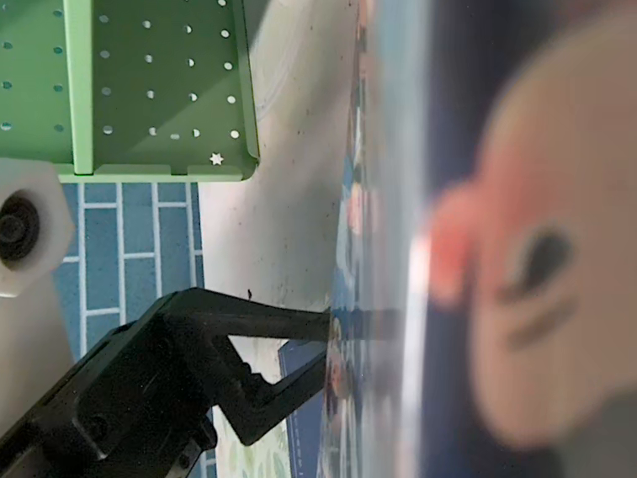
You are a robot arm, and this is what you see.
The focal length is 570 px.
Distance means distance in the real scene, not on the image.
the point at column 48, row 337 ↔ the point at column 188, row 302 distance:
4.3cm
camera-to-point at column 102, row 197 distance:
79.3cm
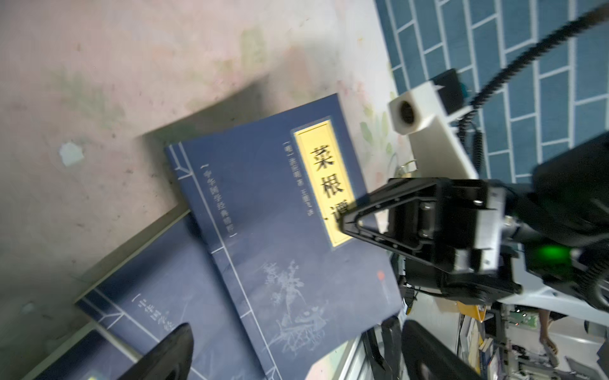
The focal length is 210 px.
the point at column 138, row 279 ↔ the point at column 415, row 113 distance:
21.3cm
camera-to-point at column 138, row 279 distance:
12.3cm
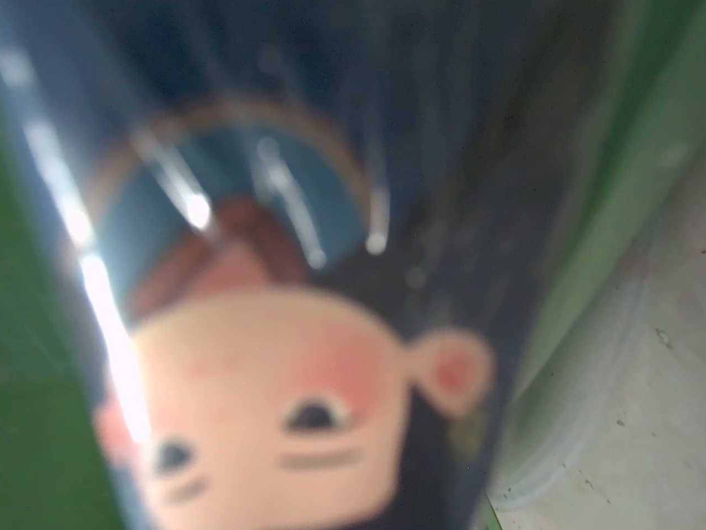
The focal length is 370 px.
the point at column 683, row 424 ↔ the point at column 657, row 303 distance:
4.8cm
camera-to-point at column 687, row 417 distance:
17.5cm
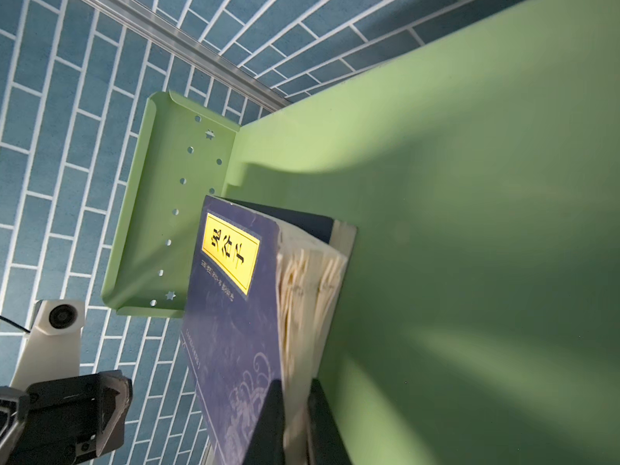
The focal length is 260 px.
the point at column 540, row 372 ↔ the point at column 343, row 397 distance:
6.8cm
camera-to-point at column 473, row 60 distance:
10.0cm
